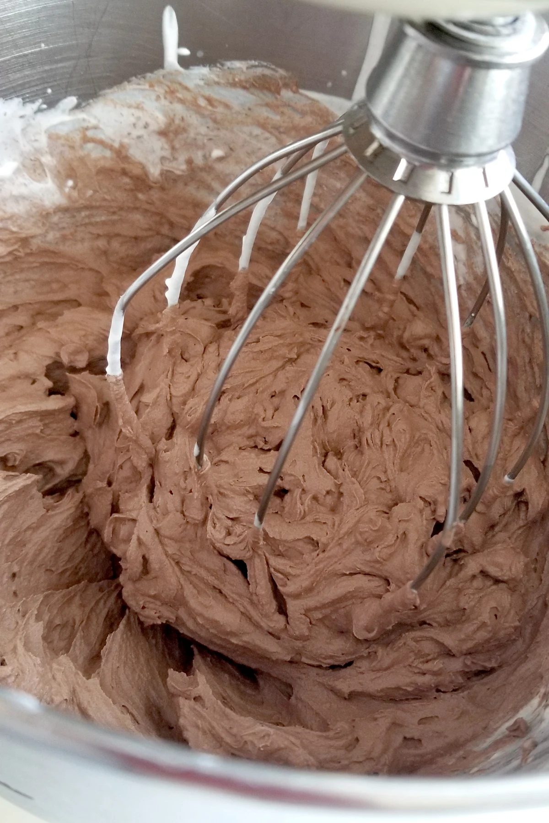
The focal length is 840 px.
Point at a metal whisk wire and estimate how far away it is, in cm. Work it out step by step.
Position in the image: (220, 220)
Edge pixels: (106, 370), (338, 121)
Size in pixels = √((338 − 106)² + (370 − 121)²) = 340 px
Actual size ≈ 7.5 cm
Distance = focal length × actual size / size in pixels = 840 × 7.5 / 340 = 18.5 cm
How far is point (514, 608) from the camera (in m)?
0.223
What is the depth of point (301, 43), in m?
0.239
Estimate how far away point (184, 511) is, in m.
0.241
